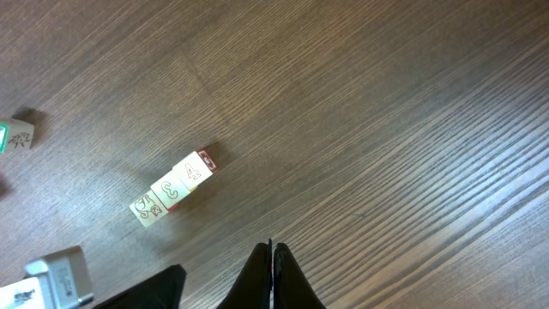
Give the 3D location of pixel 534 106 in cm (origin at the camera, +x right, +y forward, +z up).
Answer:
(27.9, 29.3, 5.1)

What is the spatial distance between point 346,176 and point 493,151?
0.162 meters

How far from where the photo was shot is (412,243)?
31.1cm

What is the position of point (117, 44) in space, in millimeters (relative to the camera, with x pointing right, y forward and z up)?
(-165, 294, 117)

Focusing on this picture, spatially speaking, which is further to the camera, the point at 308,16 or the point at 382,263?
the point at 382,263

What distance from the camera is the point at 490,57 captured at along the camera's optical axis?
0.946 feet

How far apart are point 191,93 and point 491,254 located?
0.379 m

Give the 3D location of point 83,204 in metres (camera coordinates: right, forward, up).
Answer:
(-0.214, 0.313, -0.058)

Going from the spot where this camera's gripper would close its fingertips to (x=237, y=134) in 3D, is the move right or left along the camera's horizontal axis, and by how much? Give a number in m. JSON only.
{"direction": "left", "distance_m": 0.037}

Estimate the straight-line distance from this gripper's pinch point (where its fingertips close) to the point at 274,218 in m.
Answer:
0.219

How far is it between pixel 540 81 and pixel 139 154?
43.5 cm

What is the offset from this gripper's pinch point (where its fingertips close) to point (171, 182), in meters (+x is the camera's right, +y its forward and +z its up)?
(-0.100, 0.182, 0.006)

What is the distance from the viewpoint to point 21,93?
0.302 metres

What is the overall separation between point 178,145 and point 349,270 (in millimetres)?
238

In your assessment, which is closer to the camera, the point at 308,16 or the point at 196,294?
the point at 308,16

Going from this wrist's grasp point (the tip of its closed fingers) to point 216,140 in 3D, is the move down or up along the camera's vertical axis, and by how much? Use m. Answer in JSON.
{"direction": "up", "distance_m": 0.049}

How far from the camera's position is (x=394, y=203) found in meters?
0.306

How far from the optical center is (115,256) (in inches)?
12.55

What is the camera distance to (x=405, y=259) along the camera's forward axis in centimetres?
31.3

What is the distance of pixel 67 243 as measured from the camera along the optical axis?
1.044ft

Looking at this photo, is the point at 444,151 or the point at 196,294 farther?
the point at 196,294

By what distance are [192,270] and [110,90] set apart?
0.221 meters

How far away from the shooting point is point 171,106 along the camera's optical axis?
0.300 meters

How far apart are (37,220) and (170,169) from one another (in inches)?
6.62

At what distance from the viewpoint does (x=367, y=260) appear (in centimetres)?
31.4
